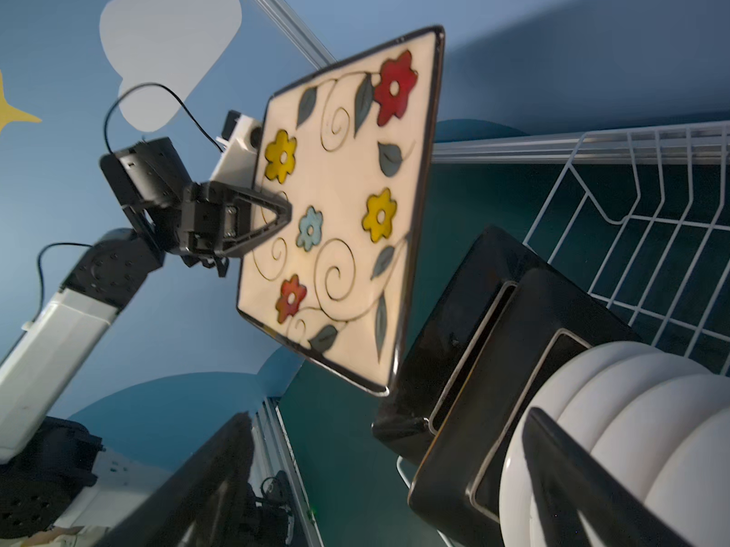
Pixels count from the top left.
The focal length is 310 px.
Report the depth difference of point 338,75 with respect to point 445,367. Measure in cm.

approximately -3.8 cm

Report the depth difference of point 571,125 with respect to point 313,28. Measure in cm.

approximately -19.8 cm

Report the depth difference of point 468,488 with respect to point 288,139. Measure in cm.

approximately -5.2 cm

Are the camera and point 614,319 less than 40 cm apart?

yes

